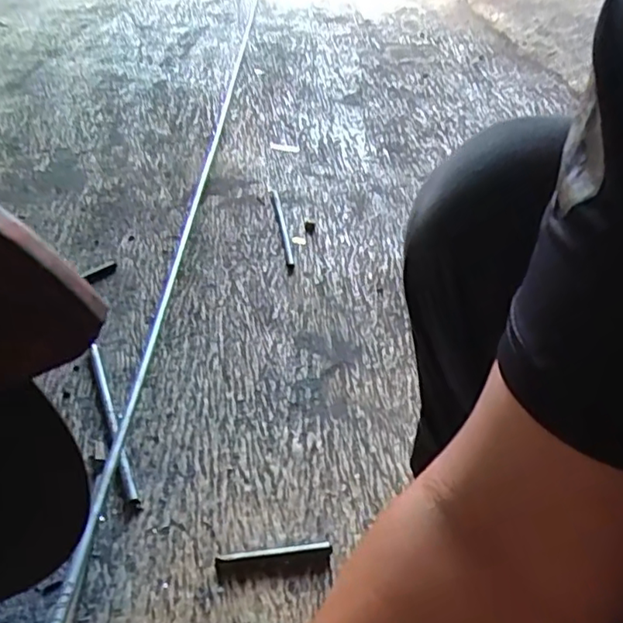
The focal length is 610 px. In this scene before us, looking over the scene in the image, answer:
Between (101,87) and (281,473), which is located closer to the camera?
(281,473)

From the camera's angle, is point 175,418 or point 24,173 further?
point 24,173

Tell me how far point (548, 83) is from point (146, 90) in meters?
1.102

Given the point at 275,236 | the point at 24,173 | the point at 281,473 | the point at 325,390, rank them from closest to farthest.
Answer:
the point at 281,473 < the point at 325,390 < the point at 275,236 < the point at 24,173

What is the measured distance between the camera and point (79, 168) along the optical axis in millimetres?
1198

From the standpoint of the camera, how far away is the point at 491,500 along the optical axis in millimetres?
246

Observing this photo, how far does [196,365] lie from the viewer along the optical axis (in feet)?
2.596

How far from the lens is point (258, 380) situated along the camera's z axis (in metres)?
0.778

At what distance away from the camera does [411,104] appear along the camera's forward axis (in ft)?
5.093

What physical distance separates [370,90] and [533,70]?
0.559 m

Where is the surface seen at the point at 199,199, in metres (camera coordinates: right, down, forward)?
(-0.196, -0.196, 1.074)

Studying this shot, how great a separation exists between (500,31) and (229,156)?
131.4 cm

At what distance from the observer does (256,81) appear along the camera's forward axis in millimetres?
1612

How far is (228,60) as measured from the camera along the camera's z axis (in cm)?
167.8

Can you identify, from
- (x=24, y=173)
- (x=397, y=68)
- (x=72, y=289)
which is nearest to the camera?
(x=72, y=289)

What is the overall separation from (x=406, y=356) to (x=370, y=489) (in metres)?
0.220

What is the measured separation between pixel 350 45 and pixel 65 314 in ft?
6.099

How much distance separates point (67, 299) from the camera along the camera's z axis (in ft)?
0.708

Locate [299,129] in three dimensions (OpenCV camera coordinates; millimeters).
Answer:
(-27, -408, 1370)

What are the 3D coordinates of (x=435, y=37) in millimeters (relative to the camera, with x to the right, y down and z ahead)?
(412, -913, 2043)

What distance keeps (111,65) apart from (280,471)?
4.731 ft

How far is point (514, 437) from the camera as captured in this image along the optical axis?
241 mm

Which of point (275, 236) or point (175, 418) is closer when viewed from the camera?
point (175, 418)
